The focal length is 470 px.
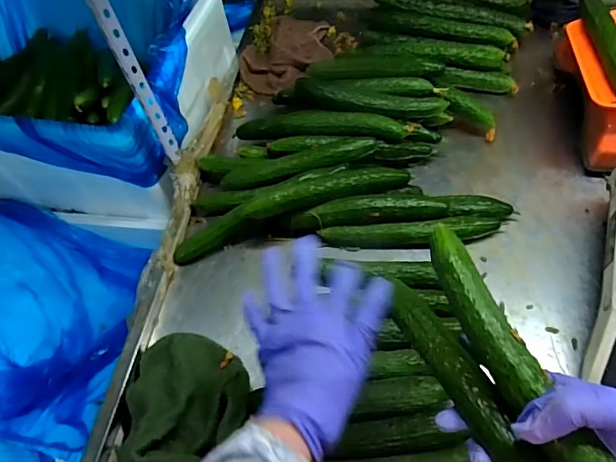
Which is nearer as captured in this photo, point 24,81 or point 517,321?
point 517,321

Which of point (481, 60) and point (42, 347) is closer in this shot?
point (481, 60)

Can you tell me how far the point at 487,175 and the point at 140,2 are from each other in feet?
2.256

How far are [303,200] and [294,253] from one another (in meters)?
0.184

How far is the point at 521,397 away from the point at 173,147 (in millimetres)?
591

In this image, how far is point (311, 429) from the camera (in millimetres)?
358

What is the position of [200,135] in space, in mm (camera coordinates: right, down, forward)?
(-180, -161, 813)

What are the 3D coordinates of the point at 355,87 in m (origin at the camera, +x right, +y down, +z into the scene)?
(0.076, -0.224, 0.733)

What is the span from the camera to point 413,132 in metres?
0.698

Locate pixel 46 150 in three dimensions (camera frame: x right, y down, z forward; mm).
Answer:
(-370, -114, 704)

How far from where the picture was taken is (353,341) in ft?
1.291

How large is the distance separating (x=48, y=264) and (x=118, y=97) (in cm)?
33.8

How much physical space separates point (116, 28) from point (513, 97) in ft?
2.070

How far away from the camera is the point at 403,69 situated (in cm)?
73.5

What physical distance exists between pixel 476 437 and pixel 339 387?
109mm

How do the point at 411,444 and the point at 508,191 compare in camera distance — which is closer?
the point at 411,444

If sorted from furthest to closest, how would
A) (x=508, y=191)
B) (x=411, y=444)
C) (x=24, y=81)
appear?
(x=24, y=81) → (x=508, y=191) → (x=411, y=444)

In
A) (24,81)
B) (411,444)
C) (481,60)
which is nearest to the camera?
(411,444)

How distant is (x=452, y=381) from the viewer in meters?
0.356

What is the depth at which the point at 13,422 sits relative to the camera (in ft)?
2.788

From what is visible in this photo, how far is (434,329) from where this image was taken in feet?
1.264

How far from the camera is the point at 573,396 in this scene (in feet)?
0.897

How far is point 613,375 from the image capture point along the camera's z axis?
476 millimetres
